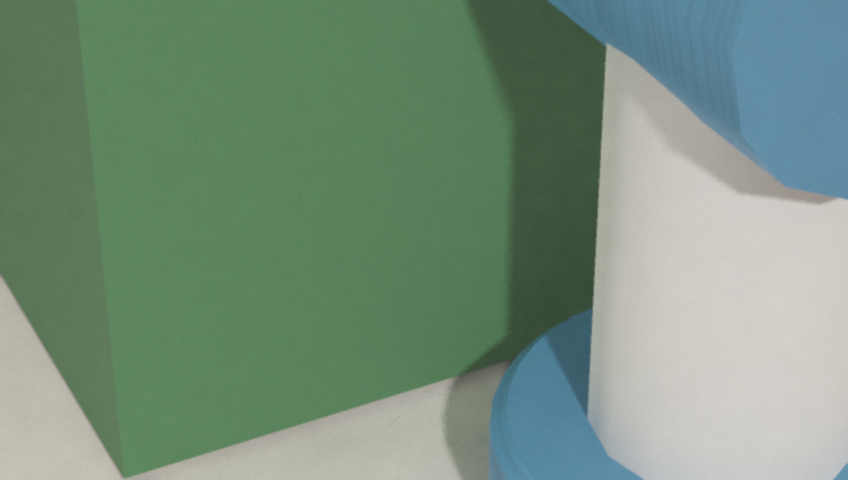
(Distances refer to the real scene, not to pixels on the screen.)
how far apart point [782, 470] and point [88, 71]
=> 0.183 metres.
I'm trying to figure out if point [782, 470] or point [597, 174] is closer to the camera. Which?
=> Point [782, 470].
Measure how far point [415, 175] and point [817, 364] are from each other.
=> 0.121 metres.
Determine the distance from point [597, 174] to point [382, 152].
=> 0.068 metres.
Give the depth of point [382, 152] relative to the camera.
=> 0.549 metres.
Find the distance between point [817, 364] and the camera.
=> 0.490 metres.
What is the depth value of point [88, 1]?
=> 0.489 metres.
